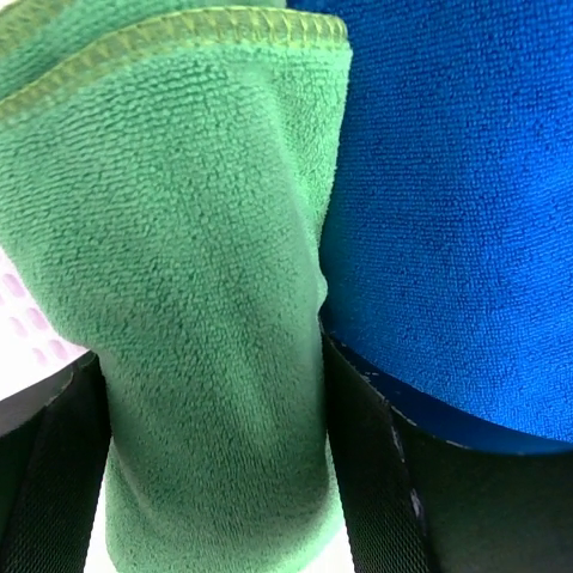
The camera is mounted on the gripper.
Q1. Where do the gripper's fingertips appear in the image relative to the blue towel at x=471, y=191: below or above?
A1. In the image, the gripper's fingertips are below the blue towel at x=471, y=191.

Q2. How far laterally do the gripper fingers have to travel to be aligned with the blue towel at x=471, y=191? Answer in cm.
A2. The left-right offset of the blue towel at x=471, y=191 with respect to the end effector is 5.6 centimeters to the right.

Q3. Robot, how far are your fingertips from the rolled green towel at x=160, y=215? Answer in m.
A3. The rolled green towel at x=160, y=215 sits 0.063 meters from the gripper's fingertips.

